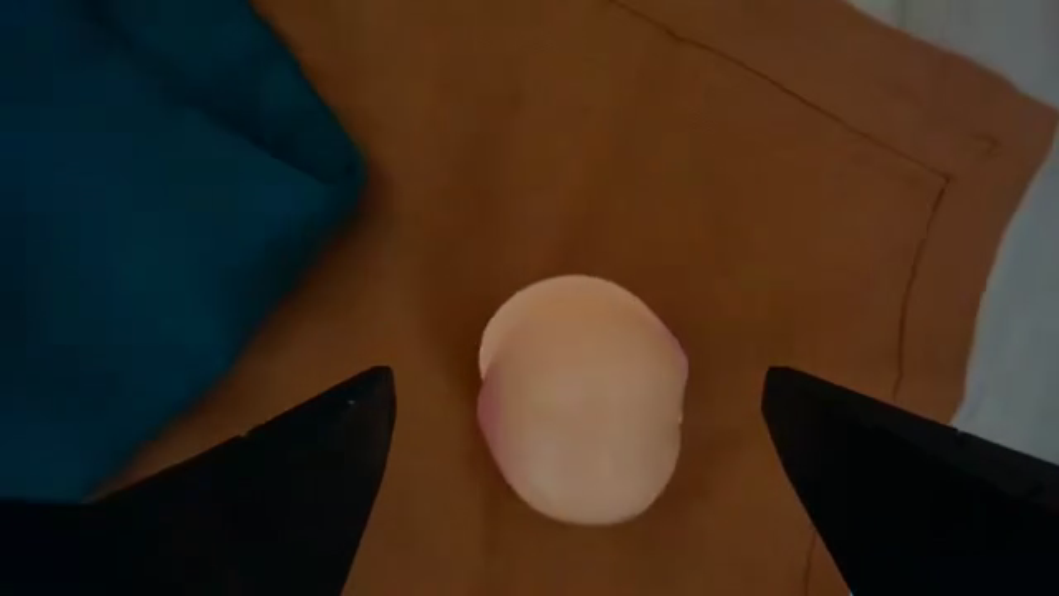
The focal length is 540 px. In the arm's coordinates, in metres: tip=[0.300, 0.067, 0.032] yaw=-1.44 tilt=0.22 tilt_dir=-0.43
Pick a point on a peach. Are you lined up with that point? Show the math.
Peach: pixel (581, 396)
Where the gripper would land: (576, 386)
Error right in the picture ≈ 0.002 m
Error up in the picture ≈ -0.002 m
Picture right, in the arm's axes = (cos(yaw), sin(yaw)) = (cos(-1.44), sin(-1.44)) = (0.130, -0.991)
Picture up, in the arm's axes = (-sin(yaw), cos(yaw)) = (0.991, 0.130)
Move = error right * picture right + error up * picture up = 0.002 * (0.130, -0.991) + (-0.002) * (0.991, 0.130) = (-0.002, -0.002) m
New position = tip + move = (0.300, 0.067) + (-0.002, -0.002) = (0.298, 0.065) m
Distance to move = sqrt((-0.002)^2 + (-0.002)^2) = 0.003 m
Lined up (within 0.02 m)? 0.003 < 0.02, so yes
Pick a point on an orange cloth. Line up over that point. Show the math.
Orange cloth: pixel (795, 216)
Where the gripper would land: (576, 386)
Error right in the picture ≈ 0.070 m
Error up in the picture ≈ 0.036 m
Picture right, in the arm's axes = (cos(yaw), sin(yaw)) = (cos(-1.44), sin(-1.44)) = (0.130, -0.991)
Picture up, in the arm's axes = (-sin(yaw), cos(yaw)) = (0.991, 0.130)
Move = error right * picture right + error up * picture up = 0.070 * (0.130, -0.991) + 0.036 * (0.991, 0.130) = (0.045, -0.065) m
New position = tip + move = (0.300, 0.067) + (0.045, -0.065) = (0.345, 0.002) m
Distance to move = sqrt(0.045^2 + (-0.065)^2) = 0.079 m
Lined up already (within 0.02 m)? 0.079 >= 0.02, so no
